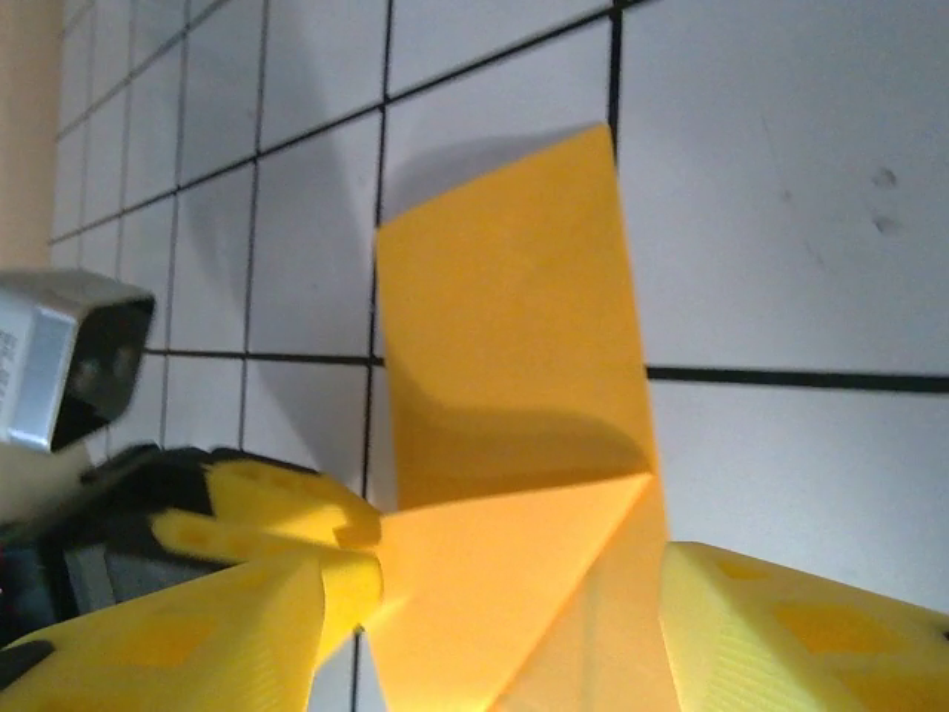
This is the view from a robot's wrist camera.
Operator: Tell me whether the jaws would still fall short of the paper @ (504, 341) once pushed 20 cm along their axis.
A: No B: Yes
Robot: A: No
